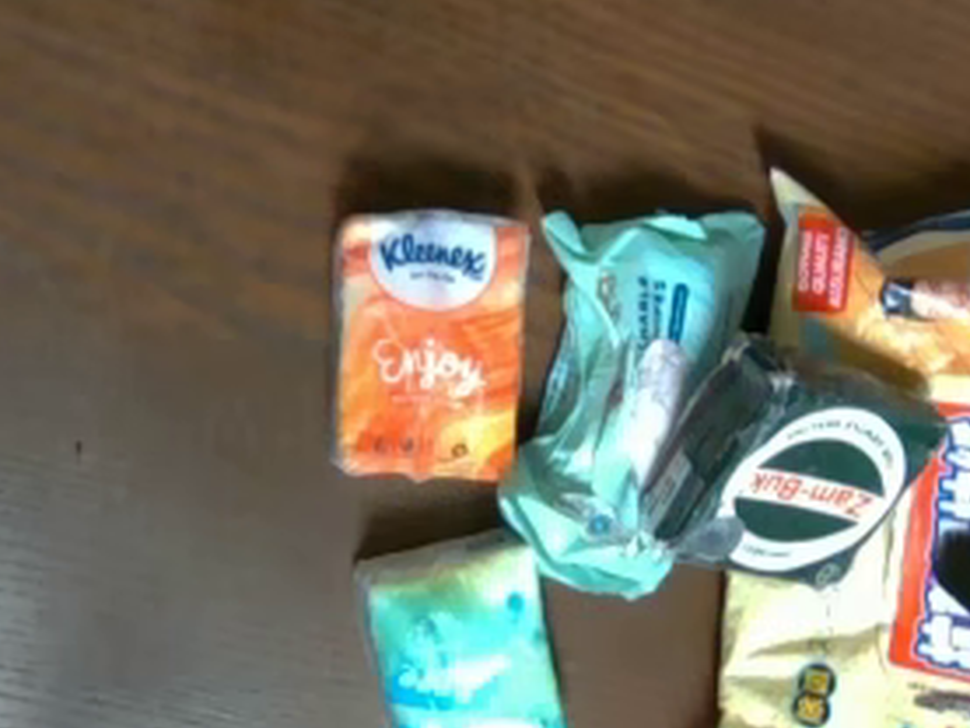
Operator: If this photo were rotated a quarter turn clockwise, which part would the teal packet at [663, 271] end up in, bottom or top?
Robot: Bottom
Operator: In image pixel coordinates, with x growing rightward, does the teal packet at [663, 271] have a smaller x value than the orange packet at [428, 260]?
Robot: No
